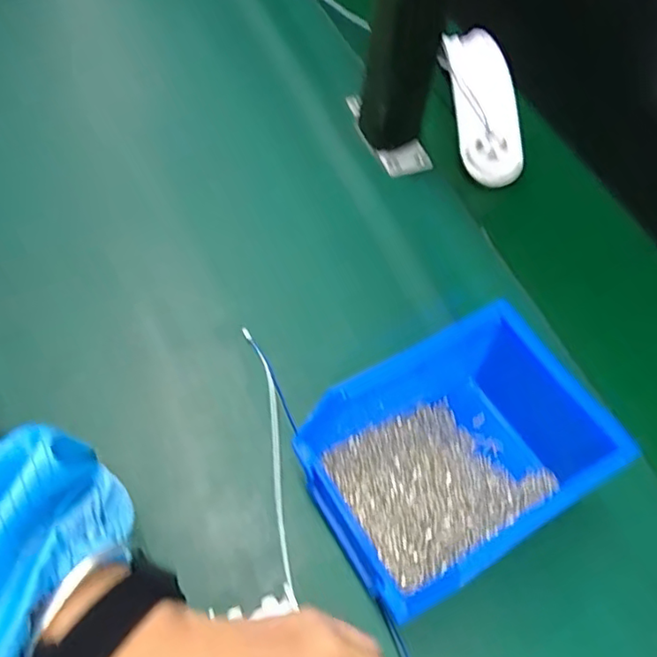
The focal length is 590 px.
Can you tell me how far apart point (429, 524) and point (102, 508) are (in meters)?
0.166

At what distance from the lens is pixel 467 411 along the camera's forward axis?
1.223ft

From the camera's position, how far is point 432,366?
32.3 cm

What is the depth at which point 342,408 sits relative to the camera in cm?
31.0

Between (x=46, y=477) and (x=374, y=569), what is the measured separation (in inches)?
6.25

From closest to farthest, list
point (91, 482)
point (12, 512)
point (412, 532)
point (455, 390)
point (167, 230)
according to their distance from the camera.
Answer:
point (12, 512) < point (91, 482) < point (412, 532) < point (455, 390) < point (167, 230)

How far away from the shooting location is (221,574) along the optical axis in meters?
0.321

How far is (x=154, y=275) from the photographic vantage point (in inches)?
40.12

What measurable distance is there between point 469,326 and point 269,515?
0.153 meters

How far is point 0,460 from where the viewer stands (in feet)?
0.807

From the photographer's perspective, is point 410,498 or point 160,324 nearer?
point 410,498

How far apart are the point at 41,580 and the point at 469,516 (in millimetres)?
215

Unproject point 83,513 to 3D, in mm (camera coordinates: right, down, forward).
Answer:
(-105, 80, 256)

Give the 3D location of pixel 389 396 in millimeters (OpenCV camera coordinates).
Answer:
(34, 38, 326)

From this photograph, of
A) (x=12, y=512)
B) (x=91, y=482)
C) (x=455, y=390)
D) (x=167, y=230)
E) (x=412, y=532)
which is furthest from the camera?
(x=167, y=230)

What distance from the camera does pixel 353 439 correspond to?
34.1 centimetres

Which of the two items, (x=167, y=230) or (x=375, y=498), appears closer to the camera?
(x=375, y=498)

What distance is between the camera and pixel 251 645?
22.3 cm

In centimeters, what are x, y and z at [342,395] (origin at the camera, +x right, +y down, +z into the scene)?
(0.7, 3.4, 30.4)

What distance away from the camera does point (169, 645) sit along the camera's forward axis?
223 mm

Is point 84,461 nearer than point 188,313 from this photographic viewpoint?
Yes

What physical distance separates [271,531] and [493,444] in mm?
142

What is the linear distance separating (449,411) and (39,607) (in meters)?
0.241
